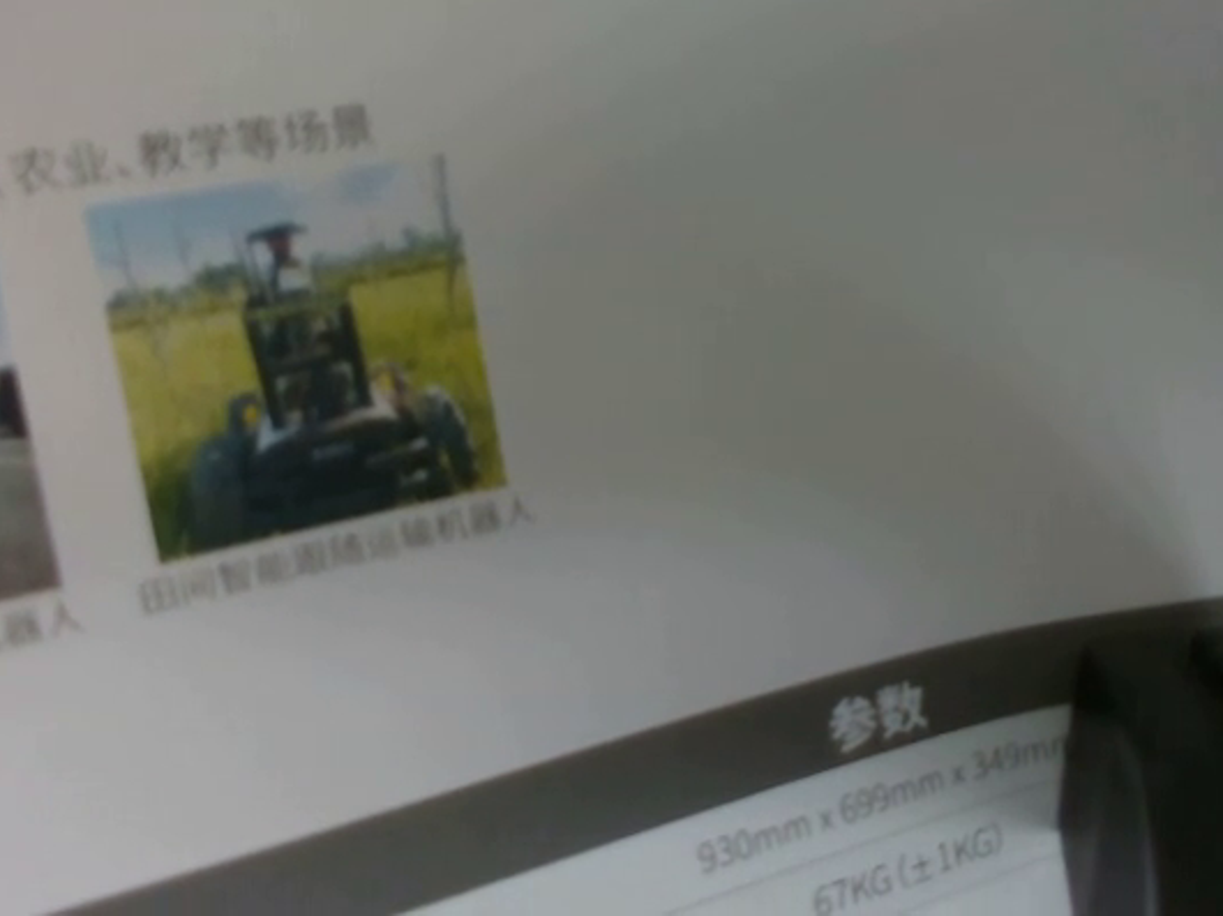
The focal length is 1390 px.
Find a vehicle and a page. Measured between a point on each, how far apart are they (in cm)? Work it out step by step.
Vehicle: at (338, 441), depth ≈ 11.5 cm
Page: at (584, 321), depth ≈ 12.1 cm
Offset across the image ≈ 2.3 cm
Depth offset = 12.1 - 11.5 = 0.6 cm
Distance = sqrt(offset across the image^2 + depth offset^2) = sqrt(2.3^2 + 0.6^2) = 2.4 cm
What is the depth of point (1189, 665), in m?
0.102
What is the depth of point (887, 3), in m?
0.125
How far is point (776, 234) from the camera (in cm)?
12.3
